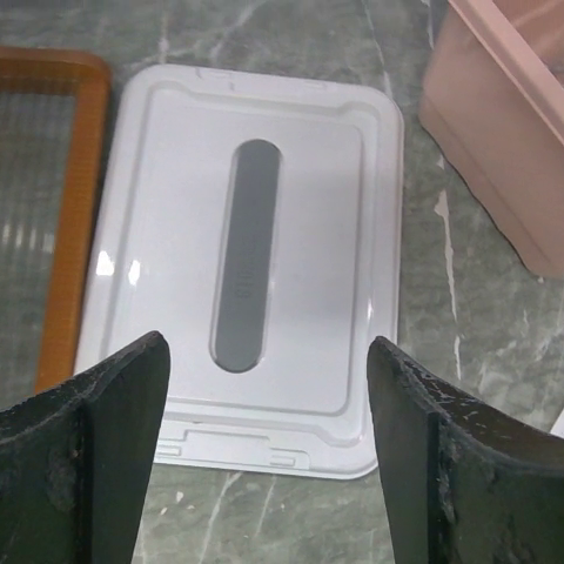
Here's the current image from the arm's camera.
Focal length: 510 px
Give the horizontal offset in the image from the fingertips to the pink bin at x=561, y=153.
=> 150 mm to the right
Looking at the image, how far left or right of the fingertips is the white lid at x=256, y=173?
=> 19 mm to the left
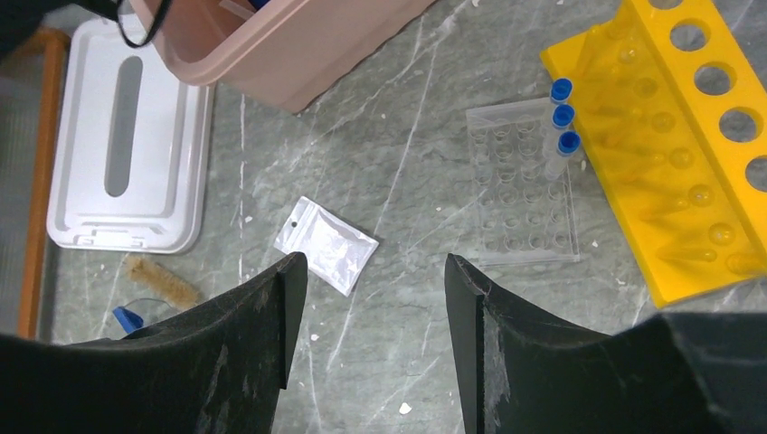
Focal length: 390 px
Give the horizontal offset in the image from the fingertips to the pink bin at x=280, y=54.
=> 80 mm to the left
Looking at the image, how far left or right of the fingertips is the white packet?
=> 47 mm to the left
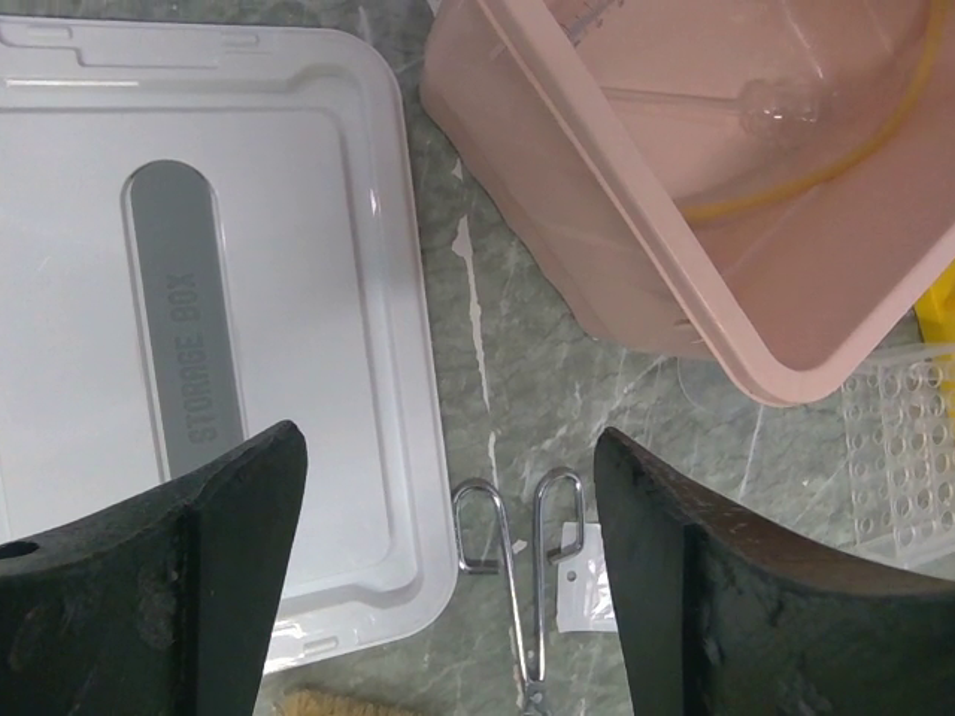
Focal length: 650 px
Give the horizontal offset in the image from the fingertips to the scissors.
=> 36 mm to the right
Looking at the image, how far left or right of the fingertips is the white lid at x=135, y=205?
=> 138 mm to the left
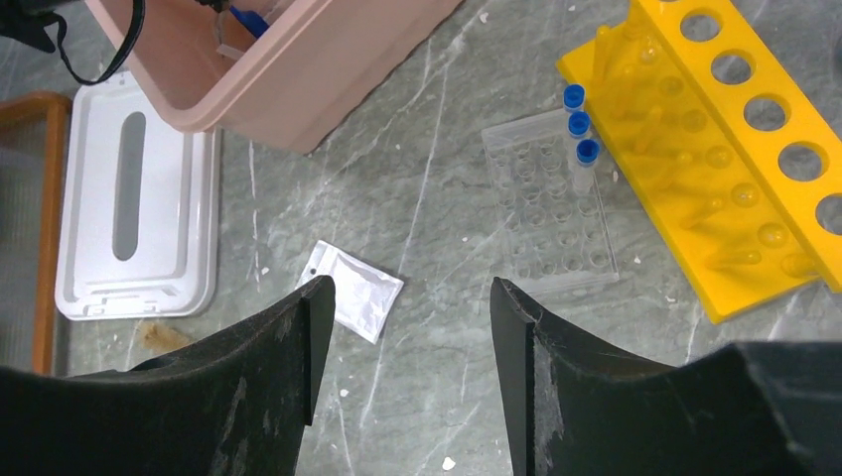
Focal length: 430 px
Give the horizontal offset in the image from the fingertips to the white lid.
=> 297 mm to the left
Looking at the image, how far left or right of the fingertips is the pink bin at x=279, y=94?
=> 106 mm to the left
